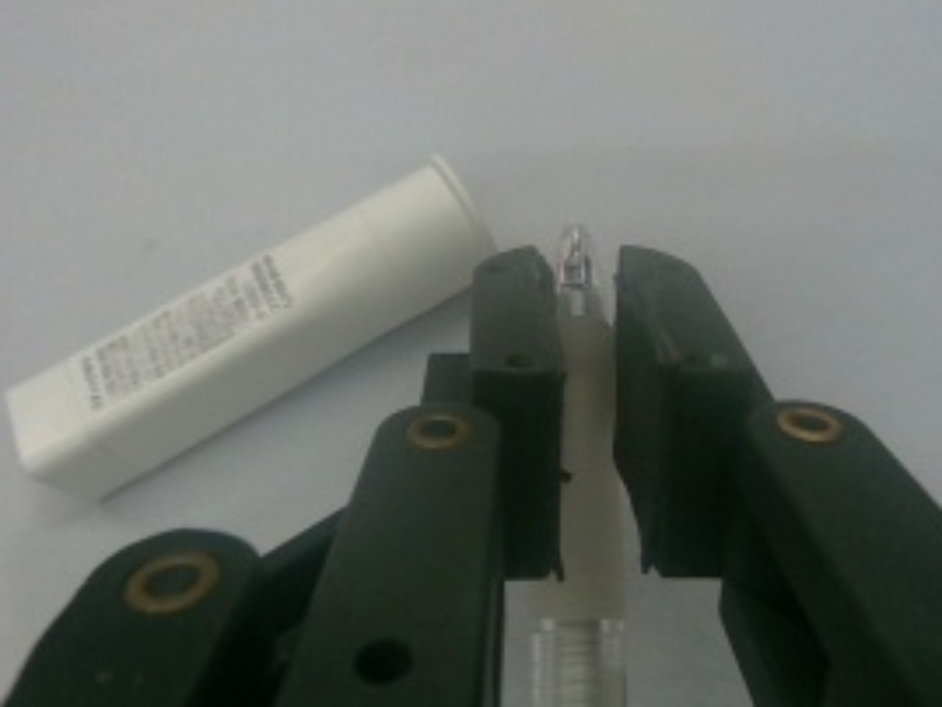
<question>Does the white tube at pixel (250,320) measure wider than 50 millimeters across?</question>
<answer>No</answer>
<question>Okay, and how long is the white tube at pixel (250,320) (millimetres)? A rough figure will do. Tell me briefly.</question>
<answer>Somewhere around 87 millimeters.</answer>
